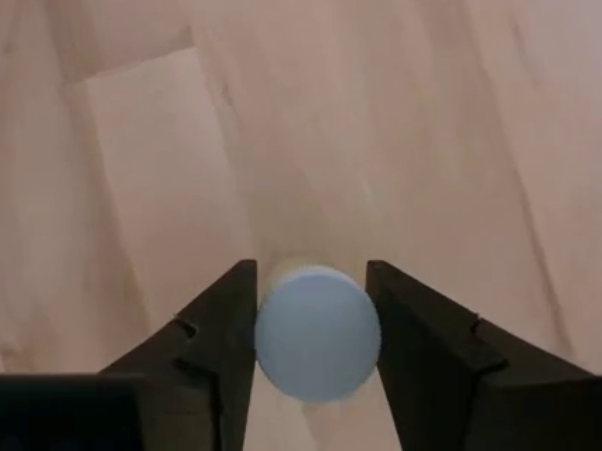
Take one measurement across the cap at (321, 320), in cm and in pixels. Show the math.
Actual size ~ 2.8 cm
Opposite edges: (301, 401), (334, 269)
Apparent size = sqrt((334 - 301)**2 + (401 - 269)**2) = 136 px
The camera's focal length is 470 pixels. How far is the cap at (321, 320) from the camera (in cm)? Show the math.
Distance from the camera = focal length * actual size / apparent size = 470 * 2.8 / 136 = 9.7 cm
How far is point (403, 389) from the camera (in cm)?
8.5
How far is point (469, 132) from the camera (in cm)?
15.6
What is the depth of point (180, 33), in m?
0.156
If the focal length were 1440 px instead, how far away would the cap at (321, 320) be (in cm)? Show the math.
Distance from the camera = focal length * actual size / apparent size = 1440 * 2.8 / 136 = 29.6 cm
